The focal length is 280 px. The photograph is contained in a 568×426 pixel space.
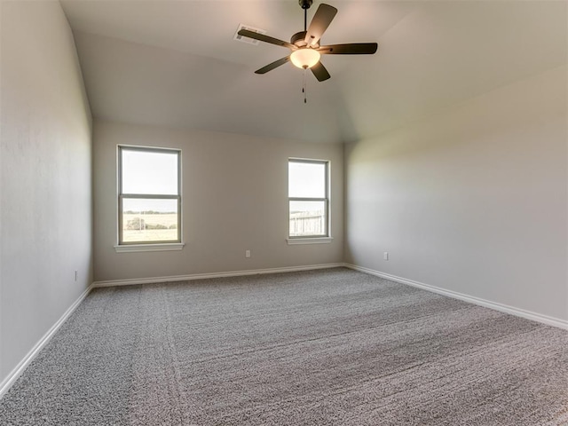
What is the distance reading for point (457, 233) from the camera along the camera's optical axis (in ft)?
12.0

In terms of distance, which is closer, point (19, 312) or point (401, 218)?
point (19, 312)

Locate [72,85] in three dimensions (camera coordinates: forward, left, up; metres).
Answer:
(3.11, 2.36, 1.42)

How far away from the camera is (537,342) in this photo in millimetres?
2420

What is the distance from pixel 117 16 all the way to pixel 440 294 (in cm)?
504

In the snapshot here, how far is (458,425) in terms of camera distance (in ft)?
4.83

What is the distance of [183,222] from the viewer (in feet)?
15.0

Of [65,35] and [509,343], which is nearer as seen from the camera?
[509,343]

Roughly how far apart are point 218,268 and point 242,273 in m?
0.44

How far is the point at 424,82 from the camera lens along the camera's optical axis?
11.6ft

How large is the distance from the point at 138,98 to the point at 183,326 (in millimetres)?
3146

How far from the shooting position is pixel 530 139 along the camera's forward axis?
294 cm

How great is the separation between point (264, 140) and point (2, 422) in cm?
452

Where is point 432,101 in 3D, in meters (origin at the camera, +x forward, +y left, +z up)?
(3.76, -2.01, 1.50)

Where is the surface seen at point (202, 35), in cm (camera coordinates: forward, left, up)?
(313, 91, 199)

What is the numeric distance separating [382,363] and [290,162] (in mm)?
4043

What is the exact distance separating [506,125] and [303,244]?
3.51m

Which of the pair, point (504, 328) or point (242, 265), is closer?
point (504, 328)

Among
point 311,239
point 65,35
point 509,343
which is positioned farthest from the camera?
point 311,239

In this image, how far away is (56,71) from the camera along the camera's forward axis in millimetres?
2629

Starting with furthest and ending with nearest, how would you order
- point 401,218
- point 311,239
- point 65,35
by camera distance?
point 311,239, point 401,218, point 65,35

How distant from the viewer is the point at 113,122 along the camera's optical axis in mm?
4215

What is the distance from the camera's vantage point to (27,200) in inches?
81.4
